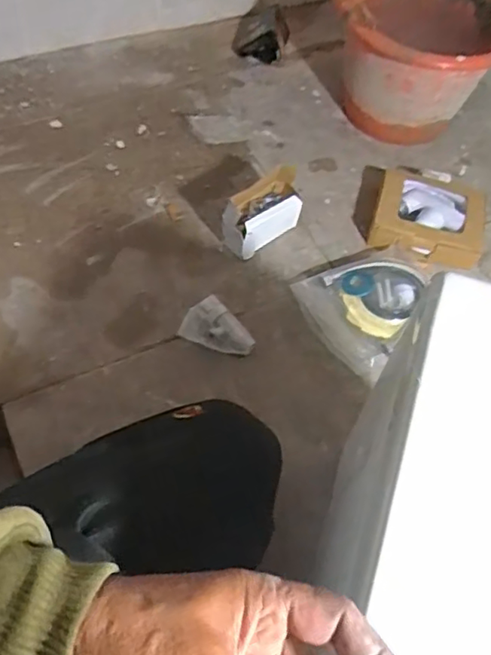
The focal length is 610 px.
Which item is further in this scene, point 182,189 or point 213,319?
point 182,189

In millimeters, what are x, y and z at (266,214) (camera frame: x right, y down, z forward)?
(29, -161, 879)

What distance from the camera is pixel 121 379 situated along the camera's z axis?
784mm

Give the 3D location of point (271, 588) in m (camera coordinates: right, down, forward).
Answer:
(0.012, 0.121, 0.277)

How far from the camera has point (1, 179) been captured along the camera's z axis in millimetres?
964

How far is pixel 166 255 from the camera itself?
2.947 feet

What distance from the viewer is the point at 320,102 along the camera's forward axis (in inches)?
43.72

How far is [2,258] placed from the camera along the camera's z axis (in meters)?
0.870

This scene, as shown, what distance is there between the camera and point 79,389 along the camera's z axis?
77.2 centimetres

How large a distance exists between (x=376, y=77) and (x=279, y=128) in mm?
176

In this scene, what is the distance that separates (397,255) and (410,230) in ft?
0.148

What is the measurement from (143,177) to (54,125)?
20.2cm

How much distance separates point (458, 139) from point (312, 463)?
2.165 ft

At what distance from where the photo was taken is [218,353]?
0.802 m

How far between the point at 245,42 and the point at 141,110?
24.8 centimetres

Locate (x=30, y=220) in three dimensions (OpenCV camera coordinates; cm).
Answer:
(-32.6, -16.2, 92.1)

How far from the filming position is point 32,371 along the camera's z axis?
0.781 m

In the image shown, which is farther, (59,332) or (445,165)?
(445,165)

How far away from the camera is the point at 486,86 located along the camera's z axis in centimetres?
120.5

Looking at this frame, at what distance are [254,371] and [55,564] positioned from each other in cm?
55.5

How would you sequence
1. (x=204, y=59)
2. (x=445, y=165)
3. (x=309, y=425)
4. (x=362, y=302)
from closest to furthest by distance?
(x=309, y=425) → (x=362, y=302) → (x=445, y=165) → (x=204, y=59)

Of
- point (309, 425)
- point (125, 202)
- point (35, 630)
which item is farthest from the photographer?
point (125, 202)
